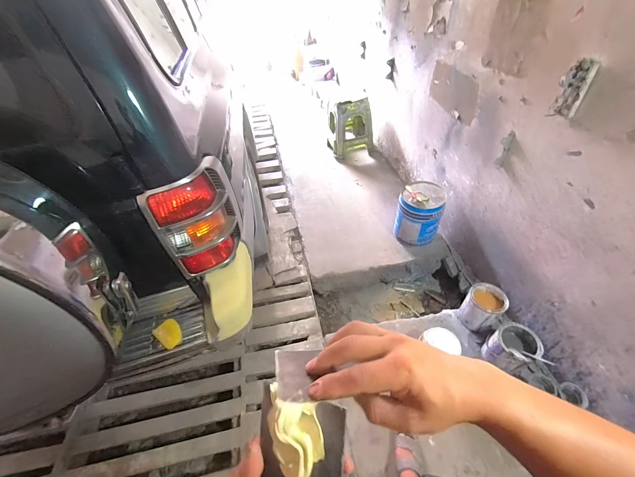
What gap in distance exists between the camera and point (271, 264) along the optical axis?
1.894m

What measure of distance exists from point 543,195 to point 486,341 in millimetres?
708

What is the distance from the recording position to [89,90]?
1.742 ft

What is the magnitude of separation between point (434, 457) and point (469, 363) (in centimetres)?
122.8

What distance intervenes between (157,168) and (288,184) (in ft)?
6.606

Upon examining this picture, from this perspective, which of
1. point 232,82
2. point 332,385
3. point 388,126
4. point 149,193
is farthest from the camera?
point 388,126

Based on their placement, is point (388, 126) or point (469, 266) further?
point (388, 126)

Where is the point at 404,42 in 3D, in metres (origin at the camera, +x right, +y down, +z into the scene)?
(0.616, -1.385, 1.961)

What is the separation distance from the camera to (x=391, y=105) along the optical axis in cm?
241.8

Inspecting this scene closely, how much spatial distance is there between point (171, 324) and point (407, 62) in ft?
7.226

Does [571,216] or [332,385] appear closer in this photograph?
[332,385]

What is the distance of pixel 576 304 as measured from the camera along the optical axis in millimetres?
1125

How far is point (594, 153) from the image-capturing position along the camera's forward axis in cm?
93.3

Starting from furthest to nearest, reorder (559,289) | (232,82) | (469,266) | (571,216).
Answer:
(469,266)
(232,82)
(559,289)
(571,216)

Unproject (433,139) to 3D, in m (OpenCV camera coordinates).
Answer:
(0.788, -0.674, 1.884)

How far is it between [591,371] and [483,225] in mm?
774

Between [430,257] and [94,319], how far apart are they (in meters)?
1.872

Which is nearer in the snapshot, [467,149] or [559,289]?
[559,289]

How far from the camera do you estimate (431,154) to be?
1.950 metres

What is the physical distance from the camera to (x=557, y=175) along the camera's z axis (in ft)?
3.522

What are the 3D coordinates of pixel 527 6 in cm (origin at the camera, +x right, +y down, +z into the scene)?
(78.8, -86.8, 104.0)

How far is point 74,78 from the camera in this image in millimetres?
516

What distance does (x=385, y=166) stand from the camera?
2.669 metres
